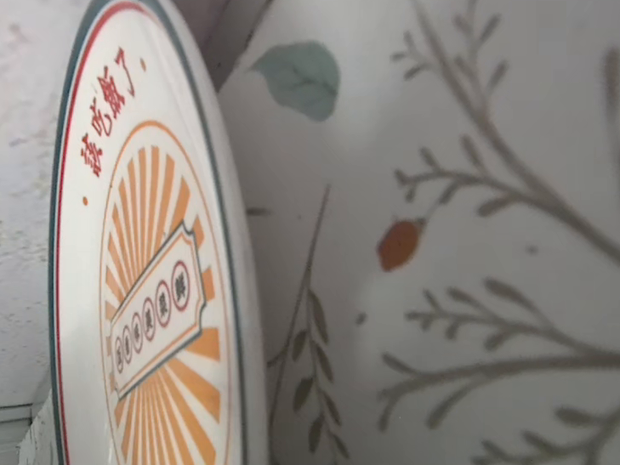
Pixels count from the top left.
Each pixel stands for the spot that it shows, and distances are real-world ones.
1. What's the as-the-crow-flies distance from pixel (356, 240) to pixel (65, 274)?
0.166 meters
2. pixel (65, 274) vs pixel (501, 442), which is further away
Pixel (65, 274)
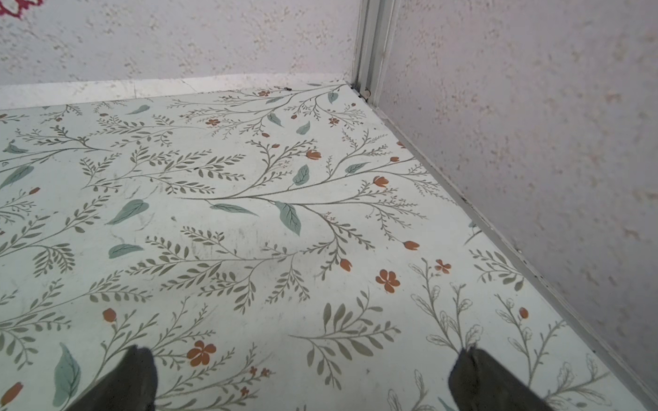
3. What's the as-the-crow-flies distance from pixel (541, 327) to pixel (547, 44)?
0.211 meters
